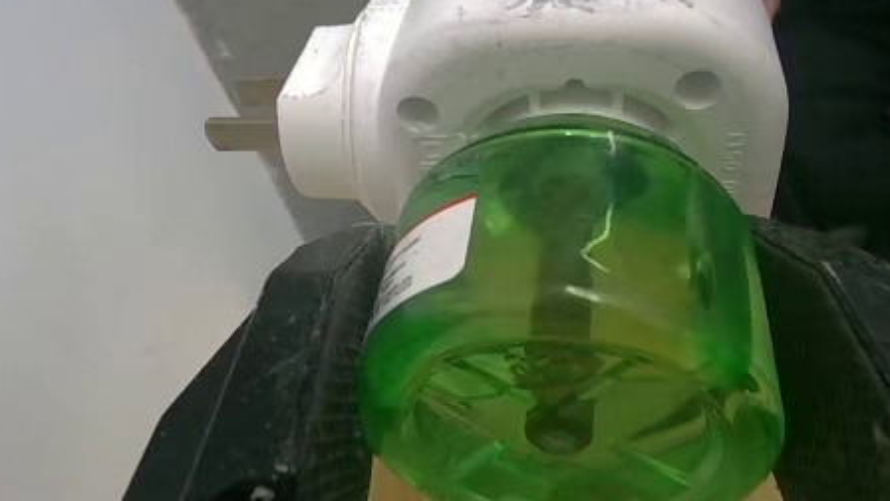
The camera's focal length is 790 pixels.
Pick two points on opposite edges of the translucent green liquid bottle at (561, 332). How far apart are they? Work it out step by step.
Real span ≈ 3.9 cm
Opposite edges: (363, 365), (760, 299)
Span in pixels = √((760 - 363)² + (365 - 299)²) = 402 px
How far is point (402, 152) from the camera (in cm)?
10.0
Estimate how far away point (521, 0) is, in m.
0.09
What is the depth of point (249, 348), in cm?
7.0
